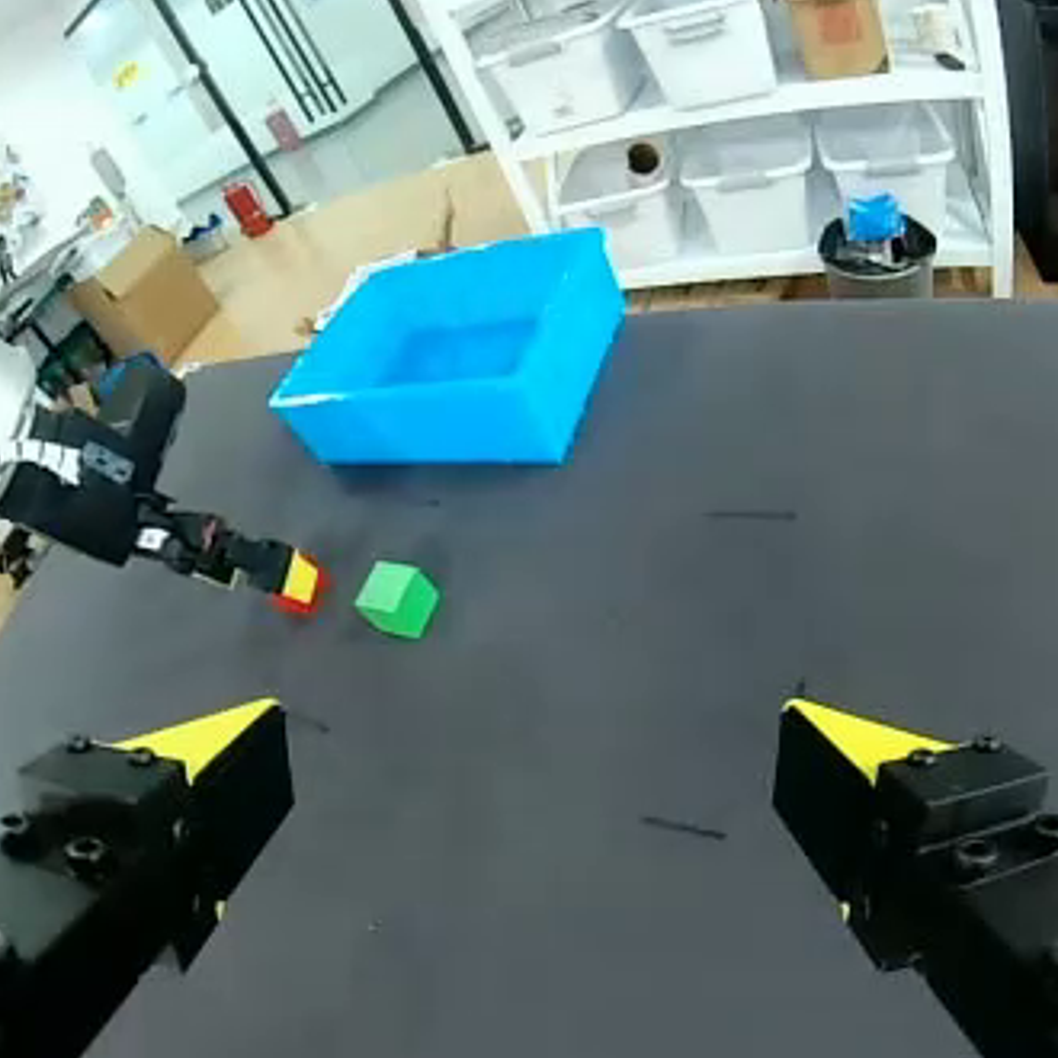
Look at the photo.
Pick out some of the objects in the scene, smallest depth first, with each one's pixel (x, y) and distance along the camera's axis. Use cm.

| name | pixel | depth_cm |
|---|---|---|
| green cube | [395, 597] | 35.3 |
| blue plastic bin | [495, 354] | 52.6 |
| white storage shelf | [796, 91] | 112.5 |
| black trash can | [851, 274] | 120.3 |
| white plastic storage box | [575, 65] | 124.3 |
| white plastic storage box | [905, 152] | 126.1 |
| white plastic storage box | [748, 181] | 136.4 |
| white plastic storage box | [639, 216] | 153.2 |
| brown cardboard box | [152, 296] | 294.3 |

